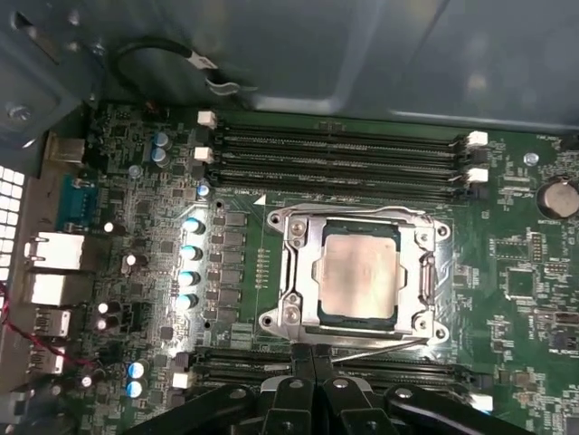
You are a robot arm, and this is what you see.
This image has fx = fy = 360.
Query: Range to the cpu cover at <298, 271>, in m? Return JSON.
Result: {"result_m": 0.192}
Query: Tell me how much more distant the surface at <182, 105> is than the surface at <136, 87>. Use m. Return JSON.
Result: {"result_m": 0.029}
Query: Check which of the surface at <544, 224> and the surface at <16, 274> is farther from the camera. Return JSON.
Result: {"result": "surface at <544, 224>"}
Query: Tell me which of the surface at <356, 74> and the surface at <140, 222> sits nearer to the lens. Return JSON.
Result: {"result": "surface at <356, 74>"}
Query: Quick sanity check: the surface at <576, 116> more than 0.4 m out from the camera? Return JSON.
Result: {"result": false}
